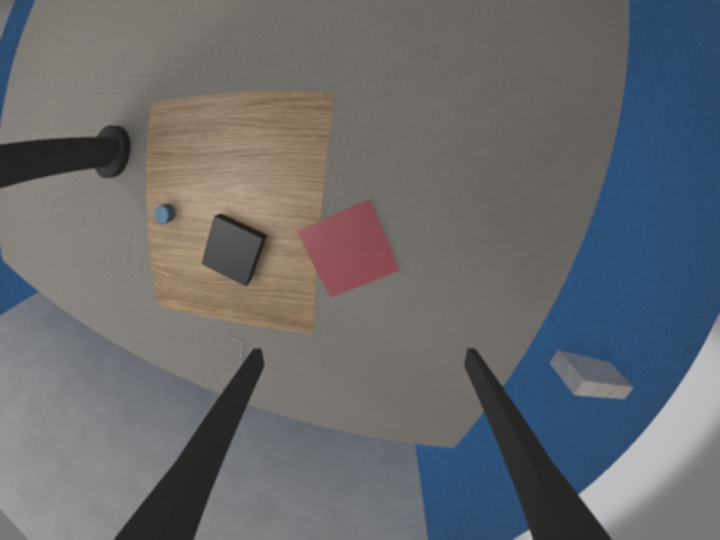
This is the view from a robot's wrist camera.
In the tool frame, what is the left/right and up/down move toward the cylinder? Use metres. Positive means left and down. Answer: +0.290, -0.038
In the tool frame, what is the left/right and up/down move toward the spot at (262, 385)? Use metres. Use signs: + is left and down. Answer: +0.183, +0.280
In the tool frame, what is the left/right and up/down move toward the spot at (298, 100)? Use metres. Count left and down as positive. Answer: +0.083, -0.174
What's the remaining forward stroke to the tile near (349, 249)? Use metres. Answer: 0.276
